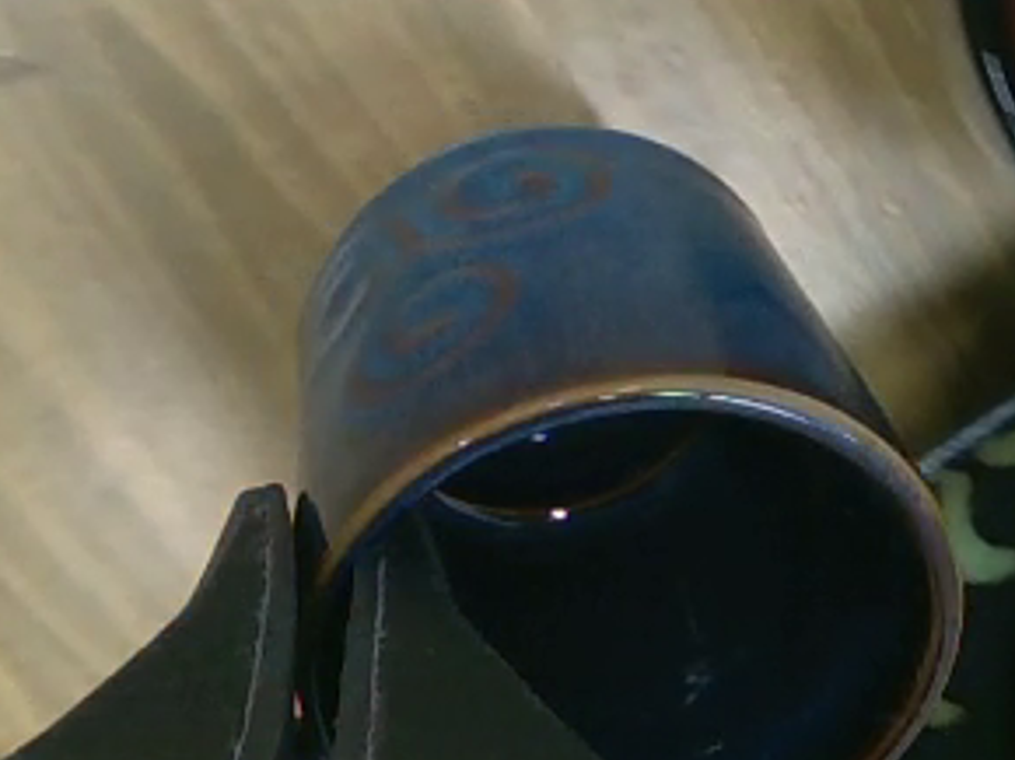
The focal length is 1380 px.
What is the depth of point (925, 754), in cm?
22.9
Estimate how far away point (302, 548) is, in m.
0.128
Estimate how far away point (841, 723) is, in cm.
14.3
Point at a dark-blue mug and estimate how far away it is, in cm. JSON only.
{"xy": [572, 358], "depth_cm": 12.1}
